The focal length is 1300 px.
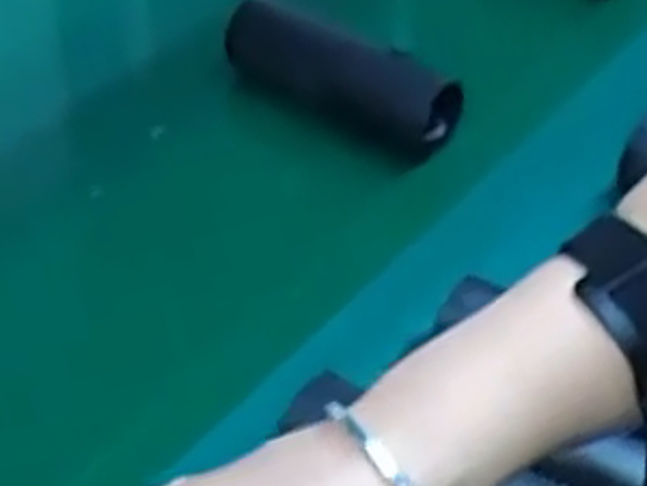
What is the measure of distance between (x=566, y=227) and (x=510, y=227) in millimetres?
34

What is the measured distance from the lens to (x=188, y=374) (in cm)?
80.9

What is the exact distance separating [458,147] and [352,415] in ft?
1.616

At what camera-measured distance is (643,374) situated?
38.1cm

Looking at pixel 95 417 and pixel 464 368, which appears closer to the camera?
pixel 464 368

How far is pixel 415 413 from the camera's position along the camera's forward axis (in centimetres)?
37.5

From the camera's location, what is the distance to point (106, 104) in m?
0.871

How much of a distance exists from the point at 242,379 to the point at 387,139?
187mm

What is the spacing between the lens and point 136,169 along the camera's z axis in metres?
0.850

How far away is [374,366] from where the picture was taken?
69.7 centimetres

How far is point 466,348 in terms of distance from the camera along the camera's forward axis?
38.9 centimetres

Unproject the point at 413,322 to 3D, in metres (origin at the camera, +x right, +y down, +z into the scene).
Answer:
(0.050, 0.044, 0.720)

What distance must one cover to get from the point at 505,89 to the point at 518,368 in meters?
0.540

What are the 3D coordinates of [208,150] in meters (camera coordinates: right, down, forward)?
(-0.076, -0.062, 0.871)

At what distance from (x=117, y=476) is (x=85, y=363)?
2.81 inches

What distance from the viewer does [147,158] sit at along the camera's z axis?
85.9cm

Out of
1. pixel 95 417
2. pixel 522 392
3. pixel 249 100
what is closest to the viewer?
pixel 522 392

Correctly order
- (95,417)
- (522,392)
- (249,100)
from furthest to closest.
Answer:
(249,100), (95,417), (522,392)

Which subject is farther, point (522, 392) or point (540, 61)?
point (540, 61)

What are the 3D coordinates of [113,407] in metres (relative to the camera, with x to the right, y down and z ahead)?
(-0.128, 0.100, 0.802)

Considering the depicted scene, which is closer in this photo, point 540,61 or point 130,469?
point 130,469

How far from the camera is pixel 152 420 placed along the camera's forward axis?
0.808m

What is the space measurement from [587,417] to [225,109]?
558 millimetres
